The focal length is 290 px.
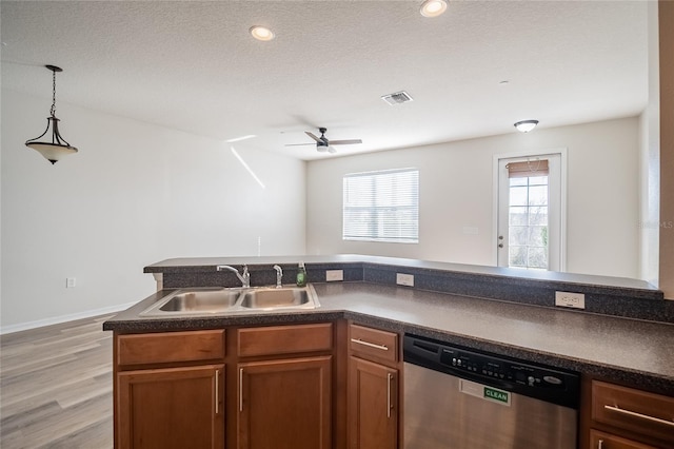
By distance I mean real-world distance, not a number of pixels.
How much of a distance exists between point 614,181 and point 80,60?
19.9 feet

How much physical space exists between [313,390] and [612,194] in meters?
4.60

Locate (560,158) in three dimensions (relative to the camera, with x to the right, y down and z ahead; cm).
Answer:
(320, -94, 421)

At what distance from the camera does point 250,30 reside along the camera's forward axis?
212 cm

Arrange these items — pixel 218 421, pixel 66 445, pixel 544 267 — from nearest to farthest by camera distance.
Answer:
pixel 218 421
pixel 66 445
pixel 544 267

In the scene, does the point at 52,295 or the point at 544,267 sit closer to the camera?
the point at 52,295

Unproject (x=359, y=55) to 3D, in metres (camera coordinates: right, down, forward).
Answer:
(0.19, -1.39, 2.42)

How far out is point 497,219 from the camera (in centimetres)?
463

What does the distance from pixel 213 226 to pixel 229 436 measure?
4.13 metres

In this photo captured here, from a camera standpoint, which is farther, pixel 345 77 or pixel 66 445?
pixel 345 77

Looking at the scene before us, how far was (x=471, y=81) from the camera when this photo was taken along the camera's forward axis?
2.85 meters

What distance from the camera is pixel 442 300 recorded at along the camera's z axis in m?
1.68

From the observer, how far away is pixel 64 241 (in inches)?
142

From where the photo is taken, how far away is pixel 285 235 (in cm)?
647

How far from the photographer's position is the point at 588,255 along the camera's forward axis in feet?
13.2

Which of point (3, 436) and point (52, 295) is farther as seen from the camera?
point (52, 295)

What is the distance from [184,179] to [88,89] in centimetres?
175

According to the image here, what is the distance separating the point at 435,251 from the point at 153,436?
475cm

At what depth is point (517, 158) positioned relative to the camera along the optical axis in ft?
14.8

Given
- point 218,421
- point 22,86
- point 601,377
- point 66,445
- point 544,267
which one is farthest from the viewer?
point 544,267

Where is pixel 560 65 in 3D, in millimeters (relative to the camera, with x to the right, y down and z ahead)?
(1941, -1375, 2557)

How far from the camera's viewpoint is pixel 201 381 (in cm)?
139

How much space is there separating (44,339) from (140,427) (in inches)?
111
